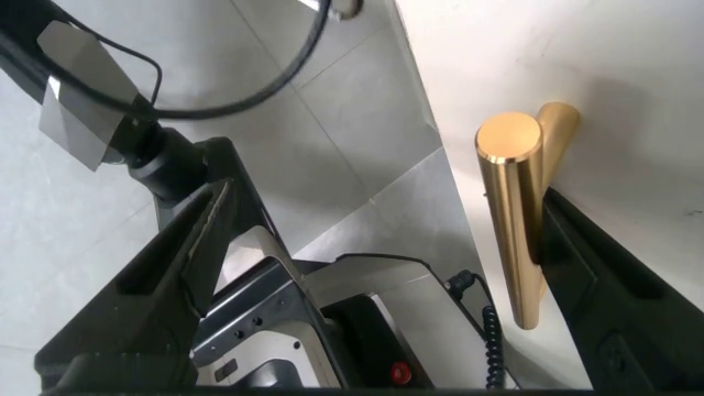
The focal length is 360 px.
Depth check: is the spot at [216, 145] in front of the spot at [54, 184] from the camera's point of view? yes
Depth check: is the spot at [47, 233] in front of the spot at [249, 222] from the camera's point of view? no
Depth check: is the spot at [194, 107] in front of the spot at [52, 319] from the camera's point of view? yes
